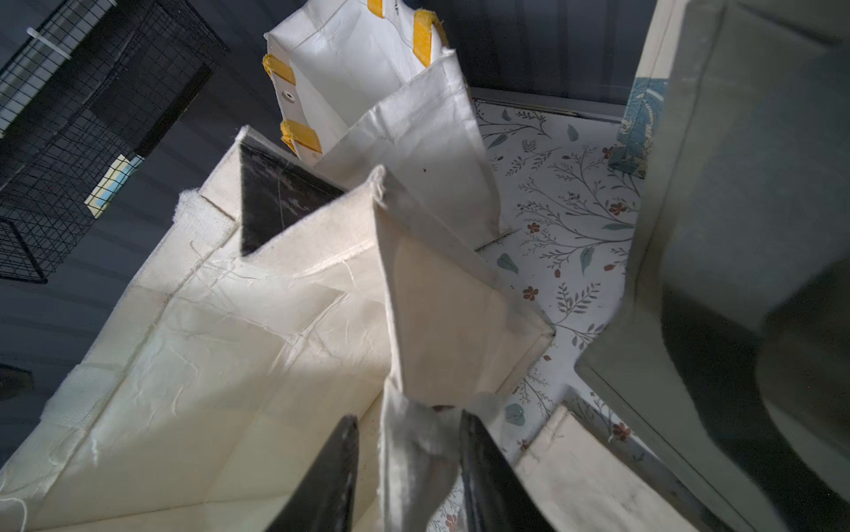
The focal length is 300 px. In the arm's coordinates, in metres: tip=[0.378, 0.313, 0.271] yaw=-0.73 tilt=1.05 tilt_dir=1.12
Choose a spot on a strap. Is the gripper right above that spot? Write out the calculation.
Strap: at (296, 131)
Where the gripper would land: (414, 430)
Gap right in the picture ~ -0.132 m
Gap up in the picture ~ 0.230 m
Picture right, in the arm's axes = (cos(yaw), sin(yaw)) = (cos(-0.73), sin(-0.73)) = (0.745, -0.667)
Picture up, in the arm's axes = (-sin(yaw), cos(yaw)) = (0.667, 0.745)
Move = gap right * picture right + gap up * picture up = -0.132 * (0.745, -0.667) + 0.230 * (0.667, 0.745) = (0.055, 0.259) m
New position = tip + move = (0.378, 0.313) + (0.055, 0.259) = (0.433, 0.572) m
Length of the move = sqrt(0.055**2 + 0.259**2) = 0.265 m
Lined up (within 0.02 m)? 0.265 >= 0.02, so no
